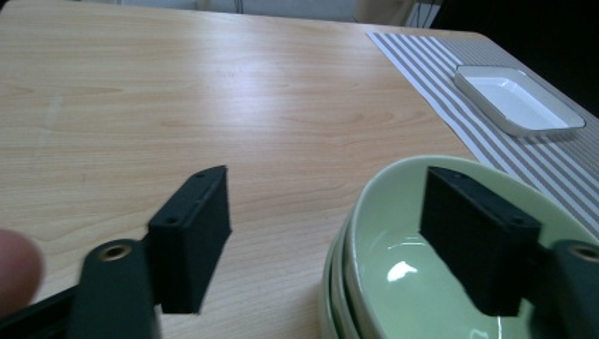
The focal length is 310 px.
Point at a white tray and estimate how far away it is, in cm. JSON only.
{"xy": [529, 113], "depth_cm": 44.7}
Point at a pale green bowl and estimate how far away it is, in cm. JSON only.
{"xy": [410, 302], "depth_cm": 19.4}
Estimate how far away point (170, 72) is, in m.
0.334
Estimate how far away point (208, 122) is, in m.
0.296
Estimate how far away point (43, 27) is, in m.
0.339
